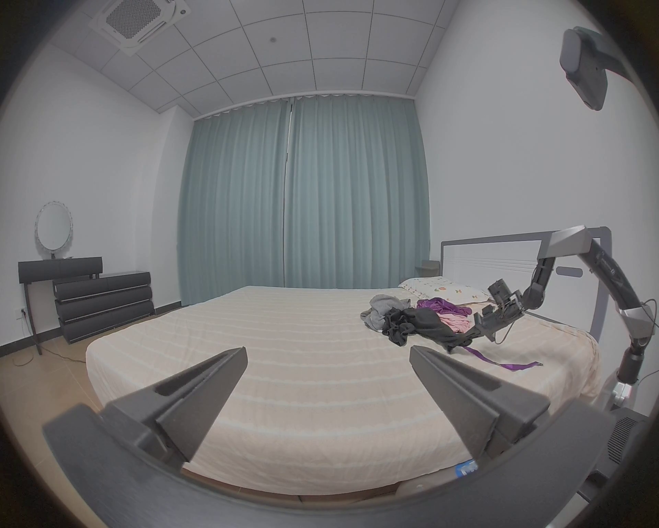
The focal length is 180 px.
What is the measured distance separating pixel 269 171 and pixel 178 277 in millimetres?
1973

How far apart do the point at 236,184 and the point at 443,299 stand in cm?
239.2

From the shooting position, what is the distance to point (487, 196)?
0.96 metres

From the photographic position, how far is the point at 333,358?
1.706 ft

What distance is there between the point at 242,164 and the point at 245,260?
1.22 m

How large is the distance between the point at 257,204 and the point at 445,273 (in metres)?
2.16

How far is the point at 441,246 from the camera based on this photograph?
5.268 feet

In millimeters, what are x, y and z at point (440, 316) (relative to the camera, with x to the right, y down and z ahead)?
(493, 235, 692)

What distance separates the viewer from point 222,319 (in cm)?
78.7

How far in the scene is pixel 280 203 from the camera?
1.95 meters

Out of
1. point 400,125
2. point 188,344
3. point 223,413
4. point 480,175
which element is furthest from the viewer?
point 400,125

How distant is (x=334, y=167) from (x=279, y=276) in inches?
55.50

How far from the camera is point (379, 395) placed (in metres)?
0.35

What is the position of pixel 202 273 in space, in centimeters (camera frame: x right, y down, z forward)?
(-168.0, 12.7, 206.0)

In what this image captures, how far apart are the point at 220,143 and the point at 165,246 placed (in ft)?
5.25

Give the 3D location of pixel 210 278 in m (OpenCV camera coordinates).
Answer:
(-1.546, 0.191, 2.056)

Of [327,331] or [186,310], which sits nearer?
[327,331]

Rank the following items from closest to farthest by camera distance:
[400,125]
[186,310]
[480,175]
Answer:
[186,310]
[480,175]
[400,125]

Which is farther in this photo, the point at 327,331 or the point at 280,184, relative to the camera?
the point at 280,184

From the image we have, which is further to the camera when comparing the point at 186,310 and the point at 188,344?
the point at 186,310

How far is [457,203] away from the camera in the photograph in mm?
1337

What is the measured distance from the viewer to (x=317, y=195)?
1.93 meters

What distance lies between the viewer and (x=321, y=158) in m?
1.90
